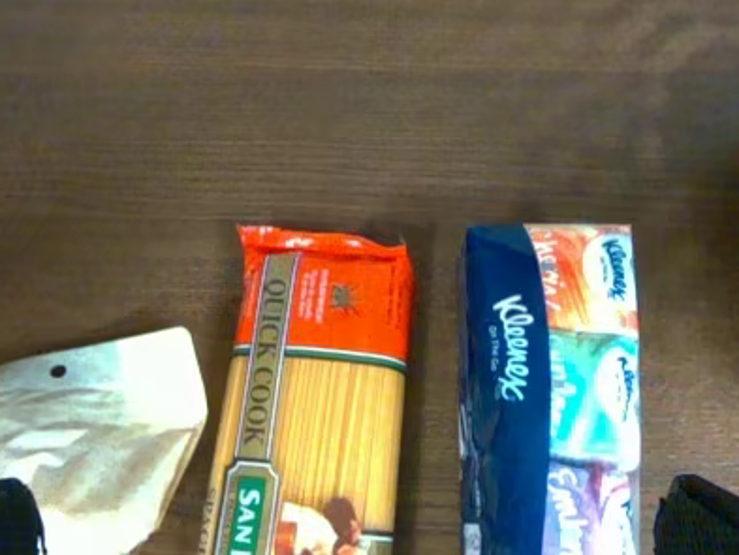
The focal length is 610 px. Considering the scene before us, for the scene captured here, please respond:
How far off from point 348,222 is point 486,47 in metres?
0.15

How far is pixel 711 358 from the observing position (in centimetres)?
30.4

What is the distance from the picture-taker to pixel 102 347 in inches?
12.15

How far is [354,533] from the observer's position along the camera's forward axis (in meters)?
0.25

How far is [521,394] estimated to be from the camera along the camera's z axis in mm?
236

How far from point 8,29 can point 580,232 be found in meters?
0.41

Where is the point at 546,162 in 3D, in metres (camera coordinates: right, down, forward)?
(0.102, -0.066, 0.354)

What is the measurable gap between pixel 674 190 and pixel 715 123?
54 mm

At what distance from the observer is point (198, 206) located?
35.7 centimetres

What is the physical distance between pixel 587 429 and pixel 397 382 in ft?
0.30

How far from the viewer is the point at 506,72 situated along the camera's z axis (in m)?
0.38

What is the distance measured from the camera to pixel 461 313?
0.29 meters

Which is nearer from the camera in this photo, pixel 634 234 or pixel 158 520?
pixel 158 520

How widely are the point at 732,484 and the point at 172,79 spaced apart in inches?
15.33

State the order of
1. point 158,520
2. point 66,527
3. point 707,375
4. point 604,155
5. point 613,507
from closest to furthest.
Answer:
point 613,507 < point 66,527 < point 158,520 < point 707,375 < point 604,155

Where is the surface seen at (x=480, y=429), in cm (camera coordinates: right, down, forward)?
(4.5, 6.2, 24.7)

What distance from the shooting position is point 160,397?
29.2 centimetres

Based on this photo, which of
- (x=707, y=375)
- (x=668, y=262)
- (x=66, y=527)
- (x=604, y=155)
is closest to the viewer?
(x=66, y=527)

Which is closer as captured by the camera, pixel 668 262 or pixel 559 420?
pixel 559 420

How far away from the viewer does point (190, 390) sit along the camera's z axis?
0.954 feet

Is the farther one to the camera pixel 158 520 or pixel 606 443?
pixel 158 520

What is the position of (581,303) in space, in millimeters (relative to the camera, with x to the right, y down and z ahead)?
(88, 11, 253)

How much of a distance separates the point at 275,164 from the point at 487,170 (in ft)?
0.41
